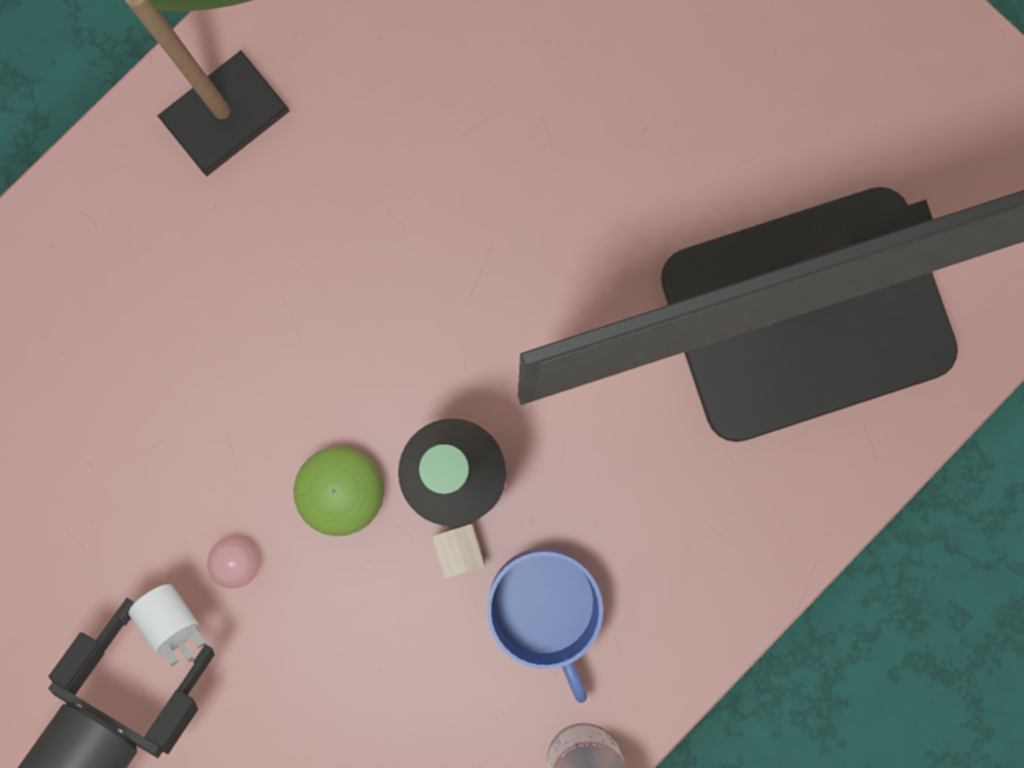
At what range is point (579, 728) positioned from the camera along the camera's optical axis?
1.099 meters

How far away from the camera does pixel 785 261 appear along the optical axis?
1.147m

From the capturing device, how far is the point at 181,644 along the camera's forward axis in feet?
3.240

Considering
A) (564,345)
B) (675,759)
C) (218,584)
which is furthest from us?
(675,759)

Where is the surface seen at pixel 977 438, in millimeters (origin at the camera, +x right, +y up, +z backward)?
(698, -82, -2043)

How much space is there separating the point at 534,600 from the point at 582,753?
159 mm

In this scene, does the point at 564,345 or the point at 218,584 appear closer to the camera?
the point at 564,345

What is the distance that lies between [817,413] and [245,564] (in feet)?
1.595

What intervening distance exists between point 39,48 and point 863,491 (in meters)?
1.520

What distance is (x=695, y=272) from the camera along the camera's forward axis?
1.146 metres

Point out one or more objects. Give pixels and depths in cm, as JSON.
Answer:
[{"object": "ball", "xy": [233, 562], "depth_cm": 109.4}, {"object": "mug", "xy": [545, 612], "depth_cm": 112.9}]

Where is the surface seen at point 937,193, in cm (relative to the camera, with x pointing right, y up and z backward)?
(36.3, 16.2, -116.2)

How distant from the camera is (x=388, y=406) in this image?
1147 mm

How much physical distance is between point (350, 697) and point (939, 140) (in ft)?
2.248

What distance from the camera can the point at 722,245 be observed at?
114.8cm

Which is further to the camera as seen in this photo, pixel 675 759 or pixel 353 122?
pixel 675 759

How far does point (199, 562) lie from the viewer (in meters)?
1.136

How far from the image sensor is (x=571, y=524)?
1139mm
